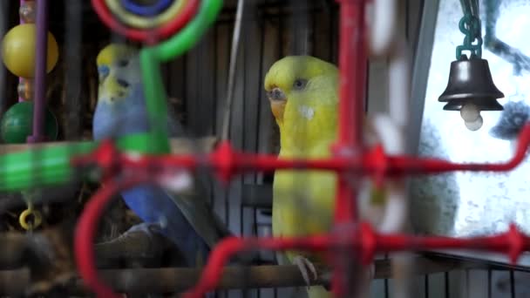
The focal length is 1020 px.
Quick check: how far is the spot at (380,161) from the metal bell near (471,85)? Reply in plain English. Around 25.2 cm, point to point.
Quick one: depth of the metal bell near (471,85)? Reply in plain English. The depth is 54.3 cm.
How far does the spot at (380,161) lie from the point of view of this shot? Reply in plain English. Roughly 30.5 cm.
Is the spot at (502,191) or is the spot at (30,163) the farther one from the camera? Reply in plain English. The spot at (502,191) is further away.
how far between the spot at (502,191) and the spot at (415,3)
Reply in plain English. I'd say 15.3 cm.
Is the spot at (415,3) less than 200 cm out from the lens? Yes or no? Yes
